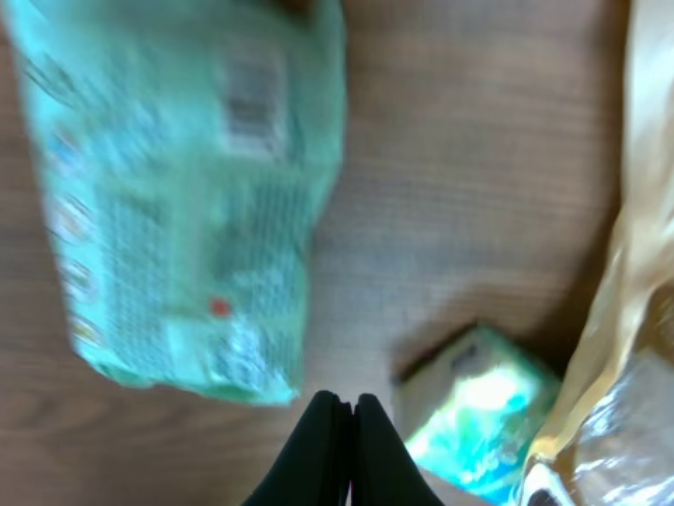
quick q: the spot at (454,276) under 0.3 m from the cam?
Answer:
yes
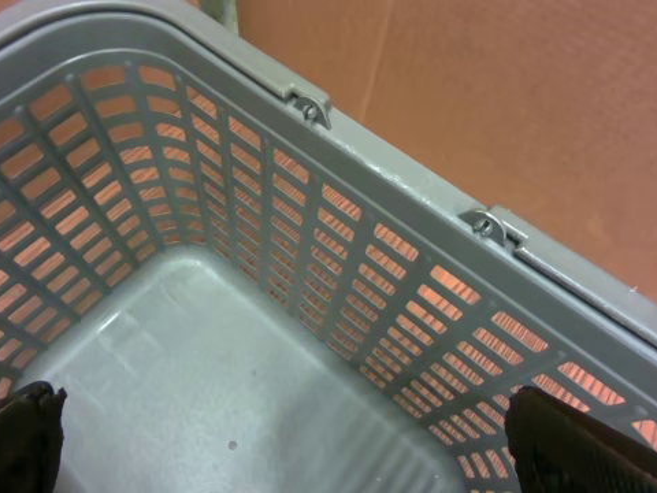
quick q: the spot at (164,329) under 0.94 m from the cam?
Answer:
yes
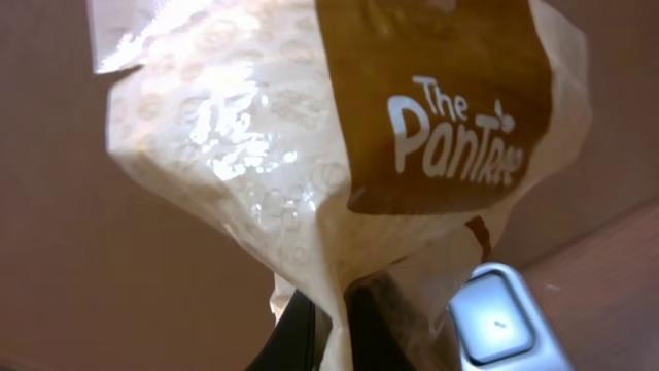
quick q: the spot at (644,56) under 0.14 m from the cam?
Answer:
no
